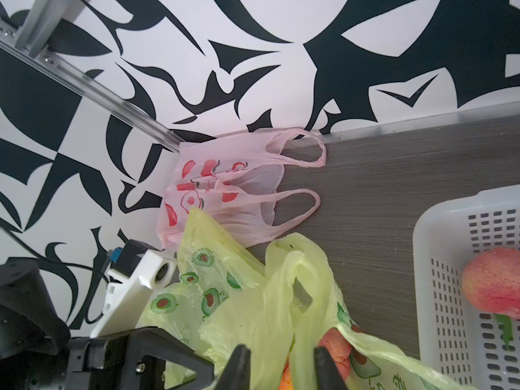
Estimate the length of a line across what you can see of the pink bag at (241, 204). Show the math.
Physical span ≈ 22.8 cm
Edges: (240, 133), (242, 245)
Span in pixels = sqrt((242 - 240)^2 + (245 - 133)^2) = 112 px
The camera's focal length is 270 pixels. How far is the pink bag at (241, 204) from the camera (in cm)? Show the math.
Depth = focal length * physical span / span in pixels = 270 * 22.8 / 112 = 55.0 cm
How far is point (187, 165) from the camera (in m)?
0.692
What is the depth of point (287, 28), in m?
0.366
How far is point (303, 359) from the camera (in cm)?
9.7
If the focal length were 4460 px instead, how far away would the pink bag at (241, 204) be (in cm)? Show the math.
Depth = focal length * physical span / span in pixels = 4460 * 22.8 / 112 = 907.9 cm
